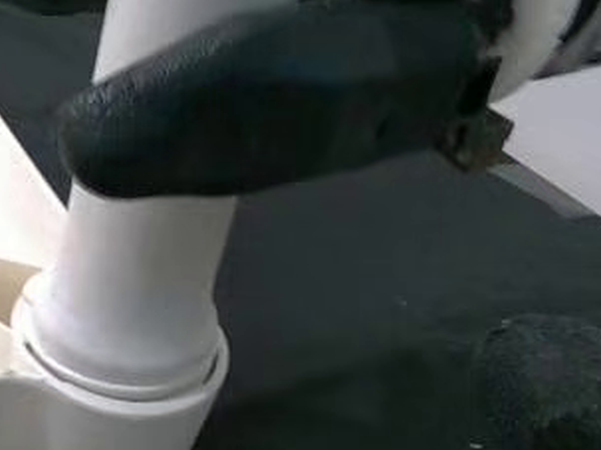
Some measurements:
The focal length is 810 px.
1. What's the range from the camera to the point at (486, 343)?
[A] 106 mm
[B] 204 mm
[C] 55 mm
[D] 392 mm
[A]
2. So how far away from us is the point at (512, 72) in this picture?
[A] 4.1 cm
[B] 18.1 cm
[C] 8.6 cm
[B]
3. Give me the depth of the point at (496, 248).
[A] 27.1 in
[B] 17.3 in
[B]
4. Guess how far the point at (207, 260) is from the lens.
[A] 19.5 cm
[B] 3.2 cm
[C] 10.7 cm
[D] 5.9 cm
[A]
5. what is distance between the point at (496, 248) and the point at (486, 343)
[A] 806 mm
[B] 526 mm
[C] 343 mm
[C]
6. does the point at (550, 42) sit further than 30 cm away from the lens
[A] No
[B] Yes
[A]
